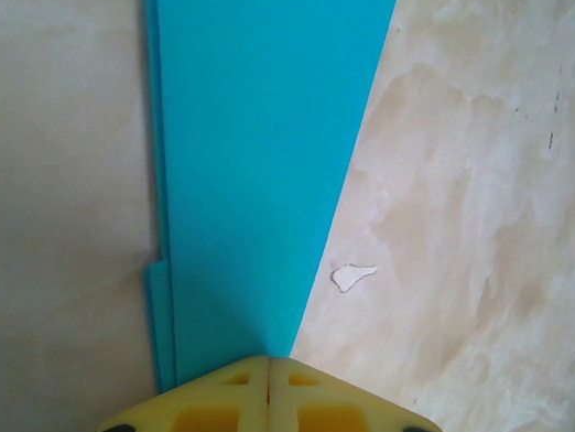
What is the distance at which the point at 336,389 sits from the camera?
0.252ft

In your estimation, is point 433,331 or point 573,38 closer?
point 433,331

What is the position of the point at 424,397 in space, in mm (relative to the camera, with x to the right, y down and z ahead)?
(45, 59, 143)

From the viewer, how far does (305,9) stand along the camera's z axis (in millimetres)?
82

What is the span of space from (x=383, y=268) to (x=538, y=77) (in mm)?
94

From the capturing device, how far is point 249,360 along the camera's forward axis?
0.286 ft

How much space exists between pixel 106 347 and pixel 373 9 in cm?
8.6

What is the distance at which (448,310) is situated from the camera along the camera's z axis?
143 millimetres

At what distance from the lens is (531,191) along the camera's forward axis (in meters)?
0.167

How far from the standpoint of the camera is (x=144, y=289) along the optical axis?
0.073m

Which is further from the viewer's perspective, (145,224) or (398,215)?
(398,215)

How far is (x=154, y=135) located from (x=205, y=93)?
0.44 inches

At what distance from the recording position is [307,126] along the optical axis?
87 mm

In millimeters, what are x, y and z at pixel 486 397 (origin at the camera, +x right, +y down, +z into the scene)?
(80, 73, 176)

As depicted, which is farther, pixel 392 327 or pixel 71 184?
pixel 392 327

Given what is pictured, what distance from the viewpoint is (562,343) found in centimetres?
22.4

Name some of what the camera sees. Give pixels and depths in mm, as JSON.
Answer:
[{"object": "small white chip", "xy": [351, 277], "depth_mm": 108}, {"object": "paper", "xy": [260, 153], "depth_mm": 81}]

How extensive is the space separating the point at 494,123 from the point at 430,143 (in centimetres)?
3.5
